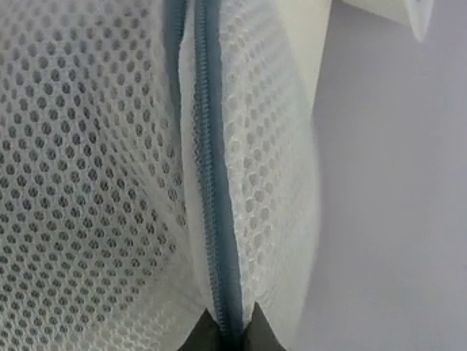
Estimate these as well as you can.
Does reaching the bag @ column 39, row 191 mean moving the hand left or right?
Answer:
Left.
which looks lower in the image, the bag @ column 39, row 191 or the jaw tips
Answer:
The jaw tips.
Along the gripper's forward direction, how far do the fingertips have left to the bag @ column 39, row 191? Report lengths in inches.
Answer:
~0.7in.
